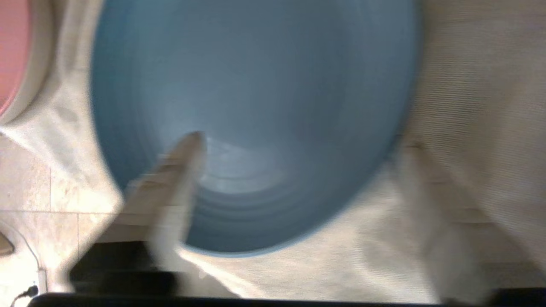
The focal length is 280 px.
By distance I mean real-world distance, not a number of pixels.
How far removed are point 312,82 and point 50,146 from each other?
261 mm

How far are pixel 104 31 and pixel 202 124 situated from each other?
0.091m

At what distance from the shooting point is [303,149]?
0.492 feet

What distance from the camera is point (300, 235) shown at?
0.141 metres

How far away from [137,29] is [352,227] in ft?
0.582

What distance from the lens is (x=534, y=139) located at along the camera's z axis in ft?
0.312

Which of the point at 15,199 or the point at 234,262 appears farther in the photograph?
the point at 15,199

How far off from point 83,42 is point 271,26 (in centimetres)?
15.6

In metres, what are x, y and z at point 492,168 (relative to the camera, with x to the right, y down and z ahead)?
(0.081, 0.005, 0.102)

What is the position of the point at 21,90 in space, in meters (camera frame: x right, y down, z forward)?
(-0.219, -0.056, 0.236)

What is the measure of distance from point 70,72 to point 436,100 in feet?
0.871

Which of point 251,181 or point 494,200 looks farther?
point 251,181

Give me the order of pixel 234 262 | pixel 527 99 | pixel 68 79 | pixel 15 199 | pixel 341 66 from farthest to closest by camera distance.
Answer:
1. pixel 15 199
2. pixel 68 79
3. pixel 234 262
4. pixel 341 66
5. pixel 527 99

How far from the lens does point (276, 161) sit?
157 millimetres

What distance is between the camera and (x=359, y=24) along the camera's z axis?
0.420ft

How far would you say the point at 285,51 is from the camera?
0.144m

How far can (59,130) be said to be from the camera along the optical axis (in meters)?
0.248

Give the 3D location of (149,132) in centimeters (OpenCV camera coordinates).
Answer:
(-8.1, -1.5, 17.7)

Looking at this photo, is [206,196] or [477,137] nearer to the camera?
[477,137]

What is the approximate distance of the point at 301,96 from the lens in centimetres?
14.3

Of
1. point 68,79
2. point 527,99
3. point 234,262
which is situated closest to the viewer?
point 527,99

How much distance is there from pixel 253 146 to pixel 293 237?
56mm

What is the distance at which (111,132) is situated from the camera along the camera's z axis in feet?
0.584
